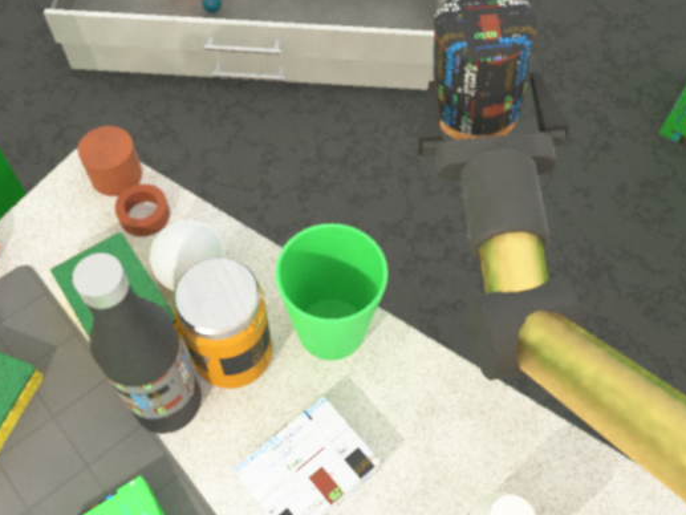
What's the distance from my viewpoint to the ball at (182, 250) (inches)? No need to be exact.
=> 27in
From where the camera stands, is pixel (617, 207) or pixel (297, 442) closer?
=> Pixel (297, 442)
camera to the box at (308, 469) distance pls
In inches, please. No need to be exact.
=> 24in
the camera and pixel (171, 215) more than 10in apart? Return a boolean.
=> True
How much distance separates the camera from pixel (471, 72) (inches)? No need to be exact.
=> 26in
